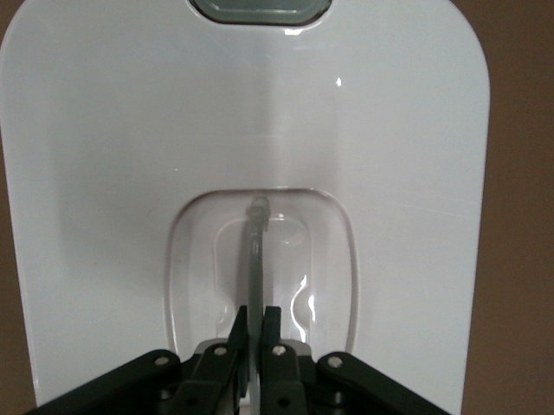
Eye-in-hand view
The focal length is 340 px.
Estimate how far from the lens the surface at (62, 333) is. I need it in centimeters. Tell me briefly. About 19 cm.
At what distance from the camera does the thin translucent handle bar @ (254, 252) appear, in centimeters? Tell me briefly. That's 17 cm.
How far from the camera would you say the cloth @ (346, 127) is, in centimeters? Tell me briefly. I don't see the cloth anywhere in the frame.
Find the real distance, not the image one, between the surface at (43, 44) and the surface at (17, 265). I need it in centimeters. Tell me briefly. That's roughly 12 cm.
